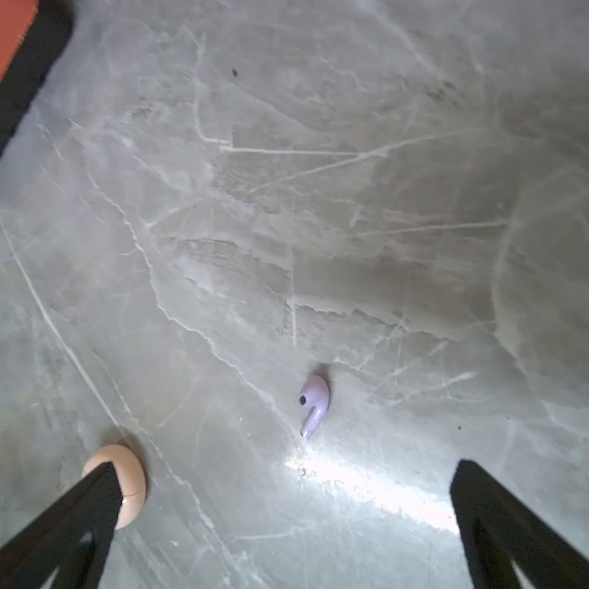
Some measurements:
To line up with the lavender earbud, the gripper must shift right.
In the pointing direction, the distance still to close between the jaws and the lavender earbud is 6.3 centimetres.
